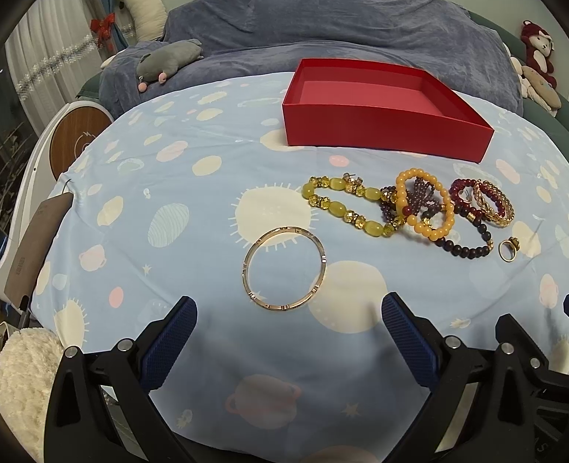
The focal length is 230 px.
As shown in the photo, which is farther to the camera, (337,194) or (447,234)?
(337,194)

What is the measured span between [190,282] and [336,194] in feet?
0.439

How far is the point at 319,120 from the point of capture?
0.656ft

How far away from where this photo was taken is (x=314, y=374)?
0.107m

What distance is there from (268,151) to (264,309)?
0.536 feet

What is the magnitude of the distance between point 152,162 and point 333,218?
24.2 cm

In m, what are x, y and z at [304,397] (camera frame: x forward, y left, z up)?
(0.100, -0.011, -0.090)

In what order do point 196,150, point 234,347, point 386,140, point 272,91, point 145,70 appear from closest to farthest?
1. point 234,347
2. point 386,140
3. point 196,150
4. point 272,91
5. point 145,70

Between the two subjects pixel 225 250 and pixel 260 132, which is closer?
pixel 225 250

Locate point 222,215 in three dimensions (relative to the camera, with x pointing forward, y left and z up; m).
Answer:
(0.183, 0.051, 0.013)

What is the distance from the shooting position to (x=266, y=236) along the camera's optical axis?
166 millimetres

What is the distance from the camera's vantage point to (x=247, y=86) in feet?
1.266

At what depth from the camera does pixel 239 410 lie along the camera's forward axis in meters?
0.097

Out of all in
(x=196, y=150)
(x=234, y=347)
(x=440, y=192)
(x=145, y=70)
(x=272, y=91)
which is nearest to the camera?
(x=234, y=347)

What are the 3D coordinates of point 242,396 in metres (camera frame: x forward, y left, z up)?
(0.102, 0.024, -0.093)

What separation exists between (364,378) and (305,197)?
0.456 ft

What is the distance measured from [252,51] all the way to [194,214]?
1.152 metres

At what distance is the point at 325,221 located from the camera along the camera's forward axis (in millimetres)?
169

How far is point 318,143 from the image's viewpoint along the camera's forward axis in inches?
8.79

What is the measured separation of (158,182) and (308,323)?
21.6cm

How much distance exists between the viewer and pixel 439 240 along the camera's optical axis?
5.55 inches

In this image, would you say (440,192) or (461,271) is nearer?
(461,271)

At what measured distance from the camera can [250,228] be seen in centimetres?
17.2
